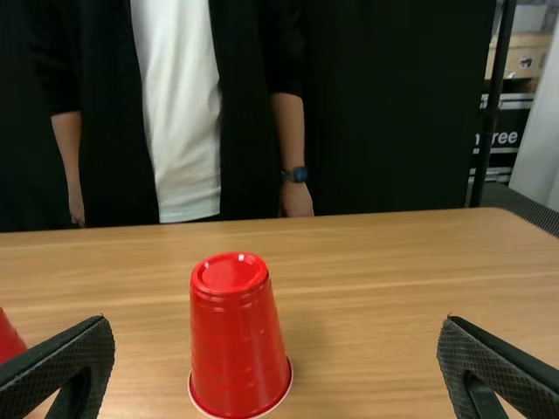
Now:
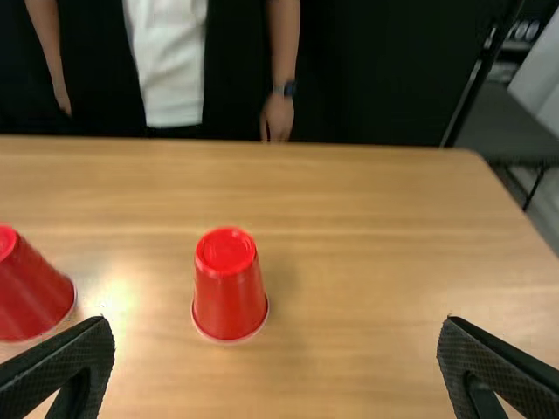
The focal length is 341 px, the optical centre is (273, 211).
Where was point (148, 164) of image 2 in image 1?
[153, 244]
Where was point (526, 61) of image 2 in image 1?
[517, 162]
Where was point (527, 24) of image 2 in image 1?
[507, 133]
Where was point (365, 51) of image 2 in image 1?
[363, 138]
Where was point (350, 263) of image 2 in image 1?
[390, 315]
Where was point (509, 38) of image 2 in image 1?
[494, 144]
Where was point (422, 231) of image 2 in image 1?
[468, 278]
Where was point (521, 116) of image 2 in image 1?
[533, 206]
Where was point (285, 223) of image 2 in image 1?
[303, 282]
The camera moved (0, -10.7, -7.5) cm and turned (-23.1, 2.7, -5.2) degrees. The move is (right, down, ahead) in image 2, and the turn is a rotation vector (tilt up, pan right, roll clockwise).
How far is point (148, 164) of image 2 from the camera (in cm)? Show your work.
Match in image 1: (153, 244)
Lens distortion: small
Without the rotation = (153, 244) rotated by (23.1, -2.7, 5.2) degrees = (132, 89)
Shift in y = 89 − 164 = -75 px
Pixels from centre = 89 − 211 = -122 px
Depth = (focal length × move down − pixels from centre × move ahead) ÷ shift = (341 × (-10.7) − (-122) × (-7.5)) ÷ (-75) = (-3648.7 − 915) ÷ (-75) = -4563.7 ÷ (-75) = 60.8 cm
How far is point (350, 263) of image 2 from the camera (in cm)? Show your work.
Match in image 1: (390, 315)
Lens distortion: small
Without the rotation = (390, 315) rotated by (23.1, -2.7, 5.2) degrees = (364, 183)
Shift in y = 183 − 263 = -80 px
Pixels from centre = 183 − 211 = -28 px
Depth = (focal length × move down − pixels from centre × move ahead) ÷ shift = (341 × (-10.7) − (-28) × (-7.5)) ÷ (-80) = (-3648.7 − 210) ÷ (-80) = -3858.7 ÷ (-80) = 48.2 cm
